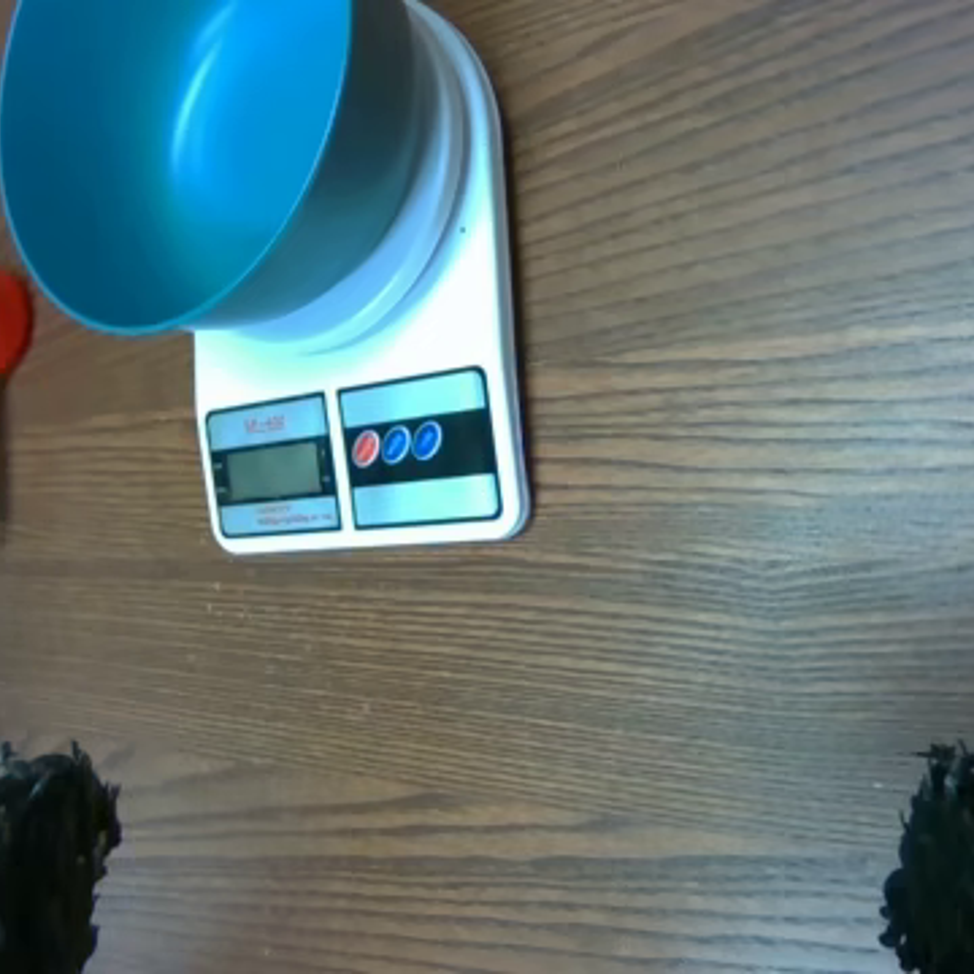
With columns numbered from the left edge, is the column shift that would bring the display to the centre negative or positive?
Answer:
positive
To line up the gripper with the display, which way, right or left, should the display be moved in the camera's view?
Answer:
right
